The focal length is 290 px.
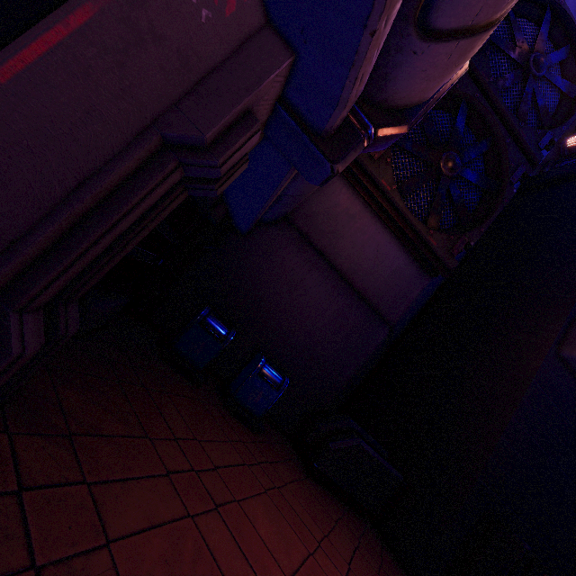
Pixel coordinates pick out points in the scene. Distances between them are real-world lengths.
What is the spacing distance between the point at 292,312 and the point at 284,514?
14.1 ft

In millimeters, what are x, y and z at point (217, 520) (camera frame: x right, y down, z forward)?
(-682, 2245, 2779)

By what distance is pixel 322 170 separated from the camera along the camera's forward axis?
2324 millimetres

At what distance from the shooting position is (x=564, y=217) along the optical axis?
9.22 metres

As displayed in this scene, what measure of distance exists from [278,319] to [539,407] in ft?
20.6

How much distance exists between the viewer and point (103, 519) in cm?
194

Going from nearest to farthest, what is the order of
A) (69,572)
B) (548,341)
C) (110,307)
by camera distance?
(69,572) < (110,307) < (548,341)

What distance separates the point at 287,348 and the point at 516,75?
398 inches

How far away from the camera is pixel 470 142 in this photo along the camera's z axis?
8.14 m

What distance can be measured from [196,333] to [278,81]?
193 inches

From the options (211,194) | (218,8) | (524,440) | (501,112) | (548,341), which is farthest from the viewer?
(501,112)

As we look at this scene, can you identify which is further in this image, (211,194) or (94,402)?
(94,402)

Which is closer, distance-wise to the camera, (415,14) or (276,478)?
(415,14)

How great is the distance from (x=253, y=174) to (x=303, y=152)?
4.55 ft

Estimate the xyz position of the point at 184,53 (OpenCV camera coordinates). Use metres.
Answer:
(-0.52, -1.17, 1.44)

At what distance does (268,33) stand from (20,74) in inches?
48.4

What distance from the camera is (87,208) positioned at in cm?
151

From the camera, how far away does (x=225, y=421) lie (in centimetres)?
505

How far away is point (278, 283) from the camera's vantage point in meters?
7.32

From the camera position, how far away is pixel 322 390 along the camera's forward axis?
773 centimetres

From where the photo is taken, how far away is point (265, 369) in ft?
20.6

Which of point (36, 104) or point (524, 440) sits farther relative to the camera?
point (524, 440)

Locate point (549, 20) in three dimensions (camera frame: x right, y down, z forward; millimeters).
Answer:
(7560, -7743, 8328)
